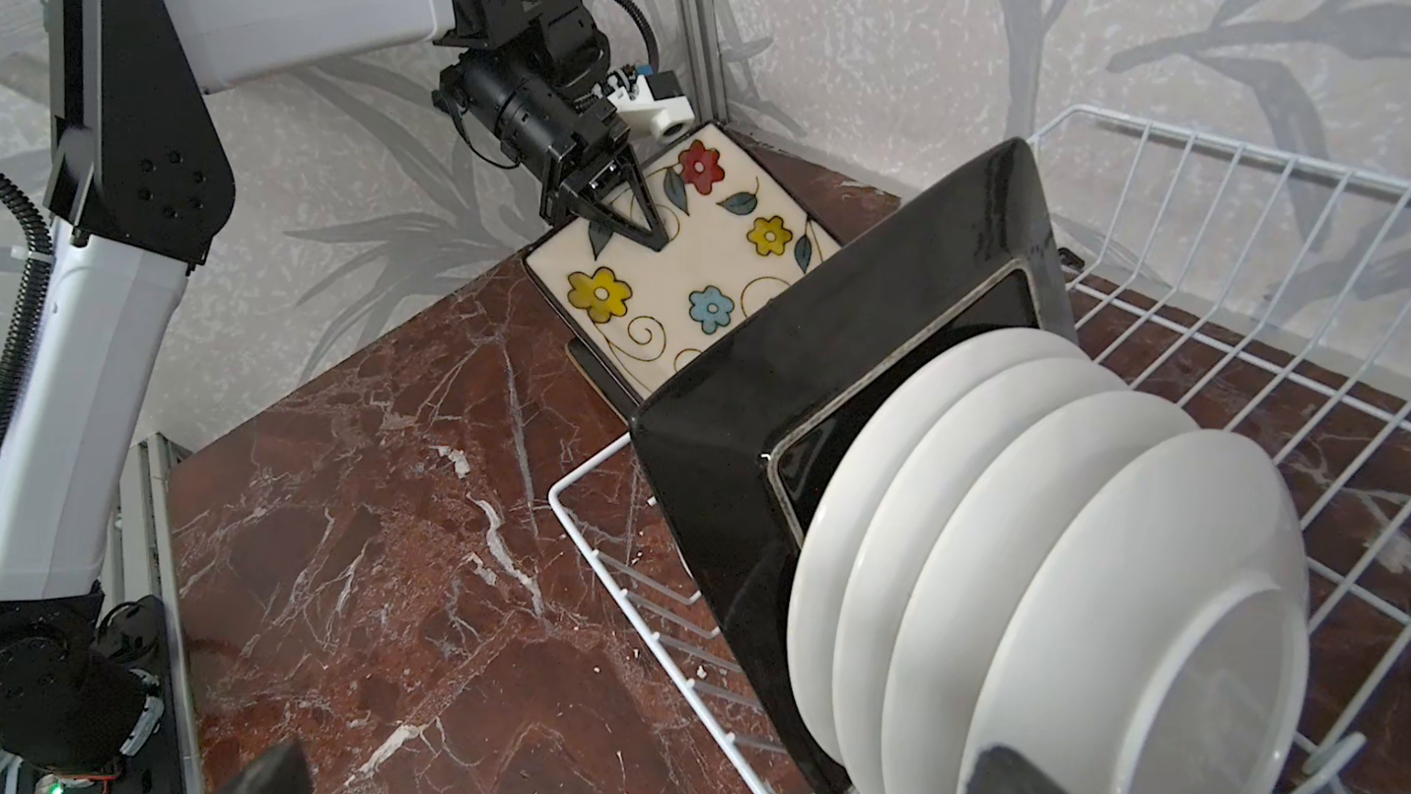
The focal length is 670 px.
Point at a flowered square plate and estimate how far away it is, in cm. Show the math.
Position in the image: (649, 305)
Endpoints: (580, 329), (775, 181)
Apparent span = sqrt((775 - 580)^2 + (329 - 181)^2) = 245 px
Real span: about 20.5 cm
Depth = focal length * real span / apparent span = 670 * 20.5 / 245 = 56.1 cm
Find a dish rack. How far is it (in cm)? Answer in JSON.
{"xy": [1254, 259], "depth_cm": 45.9}
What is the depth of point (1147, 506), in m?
0.210
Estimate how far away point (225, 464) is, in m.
0.634
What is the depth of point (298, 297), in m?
0.708
